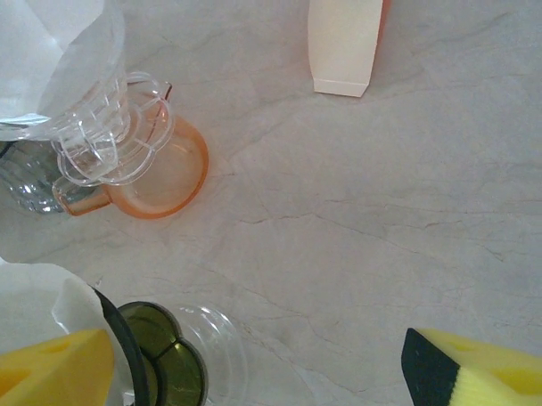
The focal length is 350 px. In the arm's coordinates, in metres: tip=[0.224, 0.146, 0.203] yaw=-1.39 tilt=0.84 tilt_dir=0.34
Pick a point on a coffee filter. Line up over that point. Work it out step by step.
Coffee filter: pixel (16, 298)
Where the gripper would land: (302, 347)
Error right in the picture ≈ -0.091 m
Error up in the picture ≈ 0.017 m
Picture right, in the arm's axes = (cos(yaw), sin(yaw)) = (cos(-1.39), sin(-1.39)) = (0.180, -0.984)
Picture up, in the arm's axes = (-sin(yaw), cos(yaw)) = (0.984, 0.180)
Move = error right × picture right + error up × picture up = -0.091 × (0.180, -0.984) + 0.017 × (0.984, 0.180) = (0.000, 0.093) m
Goal = tip + move = (0.224, 0.146) + (0.000, 0.093) = (0.224, 0.239) m
Distance to move = √(0.000² + 0.093²) = 0.093 m
Already lined up (within 0.02 m)? 0.093 ≥ 0.02, so no
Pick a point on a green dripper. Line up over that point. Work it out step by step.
Green dripper: pixel (162, 369)
Where the gripper would land: (302, 347)
Error right in the picture ≈ -0.068 m
Error up in the picture ≈ -0.011 m
Picture right, in the arm's axes = (cos(yaw), sin(yaw)) = (cos(-1.39), sin(-1.39)) = (0.180, -0.984)
Picture up, in the arm's axes = (-sin(yaw), cos(yaw)) = (0.984, 0.180)
Move = error right × picture right + error up × picture up = -0.068 × (0.180, -0.984) + (-0.011) × (0.984, 0.180) = (-0.023, 0.065) m
Goal = tip + move = (0.224, 0.146) + (-0.023, 0.065) = (0.201, 0.211) m
Distance to move = √((-0.023)² + 0.065²) = 0.069 m
Already lined up (within 0.02 m)? 0.069 ≥ 0.02, so no
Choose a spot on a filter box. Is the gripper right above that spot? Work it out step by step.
Filter box: pixel (347, 44)
Where the gripper would land: (302, 347)
Error right in the picture ≈ 0.056 m
Error up in the picture ≈ 0.242 m
Picture right, in the arm's axes = (cos(yaw), sin(yaw)) = (cos(-1.39), sin(-1.39)) = (0.180, -0.984)
Picture up, in the arm's axes = (-sin(yaw), cos(yaw)) = (0.984, 0.180)
Move = error right × picture right + error up × picture up = 0.056 × (0.180, -0.984) + 0.242 × (0.984, 0.180) = (0.248, -0.012) m
Goal = tip + move = (0.224, 0.146) + (0.248, -0.012) = (0.472, 0.134) m
Distance to move = √(0.248² + (-0.012)²) = 0.248 m
Lined up (within 0.02 m)? 0.248 ≥ 0.02, so no
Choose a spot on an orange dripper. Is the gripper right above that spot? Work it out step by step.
Orange dripper: pixel (154, 169)
Where the gripper would land: (302, 347)
Error right in the picture ≈ -0.136 m
Error up in the picture ≈ 0.167 m
Picture right, in the arm's axes = (cos(yaw), sin(yaw)) = (cos(-1.39), sin(-1.39)) = (0.180, -0.984)
Picture up, in the arm's axes = (-sin(yaw), cos(yaw)) = (0.984, 0.180)
Move = error right × picture right + error up × picture up = -0.136 × (0.180, -0.984) + 0.167 × (0.984, 0.180) = (0.140, 0.164) m
Goal = tip + move = (0.224, 0.146) + (0.140, 0.164) = (0.364, 0.310) m
Distance to move = √(0.140² + 0.164²) = 0.216 m
Lined up (within 0.02 m)? 0.216 ≥ 0.02, so no
